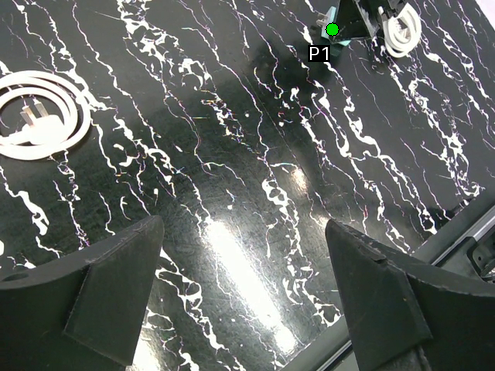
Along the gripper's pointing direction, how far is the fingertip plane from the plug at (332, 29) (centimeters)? 36.1 centimetres
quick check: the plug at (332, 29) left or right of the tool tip Right
